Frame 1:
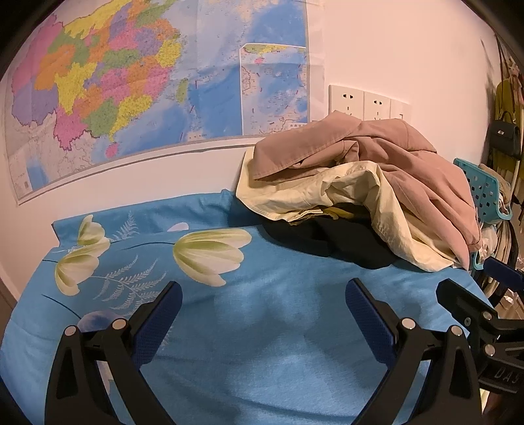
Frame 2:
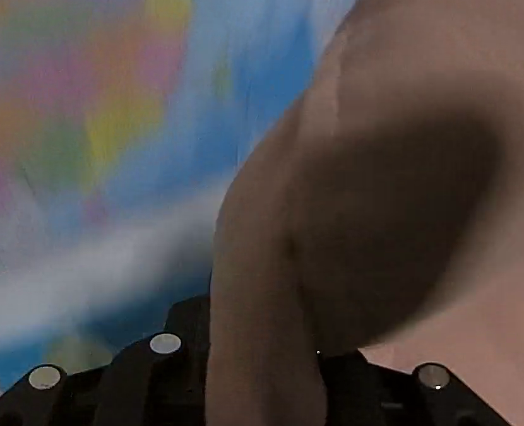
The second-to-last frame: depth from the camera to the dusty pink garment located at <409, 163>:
24.5 centimeters
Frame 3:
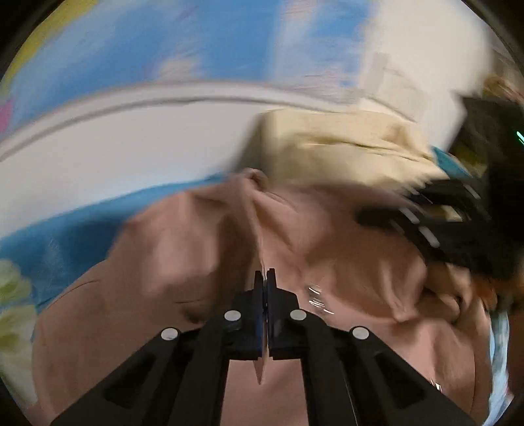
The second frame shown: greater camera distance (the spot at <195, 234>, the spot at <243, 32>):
The spot at <195, 234>
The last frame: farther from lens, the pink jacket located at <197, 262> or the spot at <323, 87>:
The spot at <323, 87>
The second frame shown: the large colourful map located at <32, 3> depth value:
22.6 centimeters
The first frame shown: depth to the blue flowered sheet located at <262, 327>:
20.7 centimeters
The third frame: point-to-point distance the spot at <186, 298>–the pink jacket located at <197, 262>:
2.7 centimeters
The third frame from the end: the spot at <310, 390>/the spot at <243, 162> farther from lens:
The spot at <243, 162>
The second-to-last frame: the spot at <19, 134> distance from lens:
27.7 centimeters
